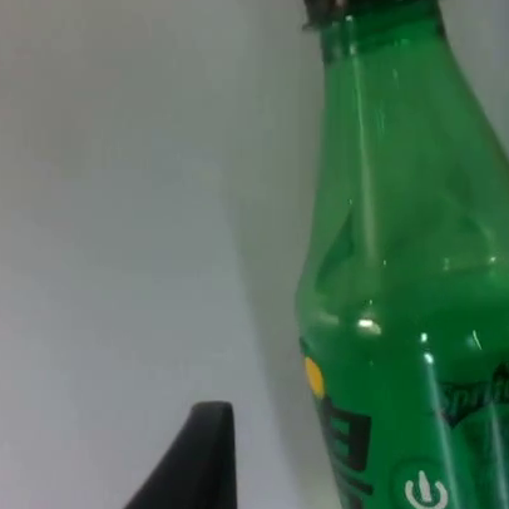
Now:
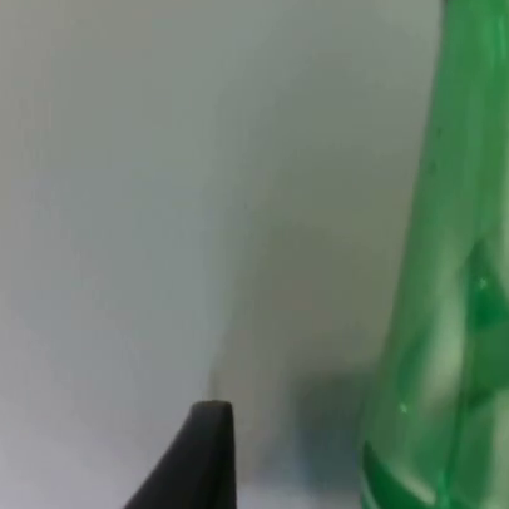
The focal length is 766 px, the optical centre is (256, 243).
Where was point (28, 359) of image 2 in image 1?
[76, 306]
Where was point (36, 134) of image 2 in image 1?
[79, 155]
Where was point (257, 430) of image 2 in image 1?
[232, 347]
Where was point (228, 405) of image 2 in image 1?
on the gripper
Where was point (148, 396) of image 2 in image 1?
[158, 328]
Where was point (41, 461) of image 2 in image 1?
[87, 377]
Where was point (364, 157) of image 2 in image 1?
[293, 161]
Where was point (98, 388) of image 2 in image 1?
[124, 324]
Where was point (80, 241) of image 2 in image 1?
[110, 224]
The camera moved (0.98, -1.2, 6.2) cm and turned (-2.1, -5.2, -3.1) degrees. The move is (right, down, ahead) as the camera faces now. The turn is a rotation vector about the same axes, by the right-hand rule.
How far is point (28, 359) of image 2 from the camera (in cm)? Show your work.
Same point in image 1: (76, 306)
Lens distortion: small
Without the rotation = (76, 306) rotated by (2.1, 5.2, 3.1) degrees = (146, 269)
Disparity in x = 146 − 28 = 118 px
Pixels from centre = 146 − 256 = -110 px
Depth = (focal length × move right − pixels from centre × move ahead) ÷ disparity = (766 × 0.98 − (-110) × 6.2) ÷ 118 = (750.68 − (-682)) ÷ 118 = 1432.68 ÷ 118 = 12.1 cm
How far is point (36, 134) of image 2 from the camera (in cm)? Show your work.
Same point in image 1: (79, 155)
Lens distortion: small
Without the rotation = (79, 155) rotated by (2.1, 5.2, 3.1) degrees = (156, 121)
Disparity in x = 156 − 36 = 120 px
Pixels from centre = 156 − 256 = -100 px
Depth = (focal length × move right − pixels from centre × move ahead) ÷ disparity = (766 × 0.98 − (-100) × 6.2) ÷ 120 = (750.68 − (-620)) ÷ 120 = 1370.68 ÷ 120 = 11.4 cm
